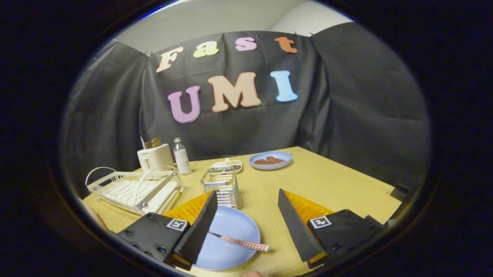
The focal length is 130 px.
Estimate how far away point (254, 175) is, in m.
0.464
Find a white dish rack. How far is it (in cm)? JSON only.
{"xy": [151, 191], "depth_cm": 21.6}
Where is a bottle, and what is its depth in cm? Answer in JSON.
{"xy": [178, 150], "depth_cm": 51.7}
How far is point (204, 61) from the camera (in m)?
0.838
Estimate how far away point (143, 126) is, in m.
0.890
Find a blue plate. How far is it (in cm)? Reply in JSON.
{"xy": [281, 155], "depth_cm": 60.8}
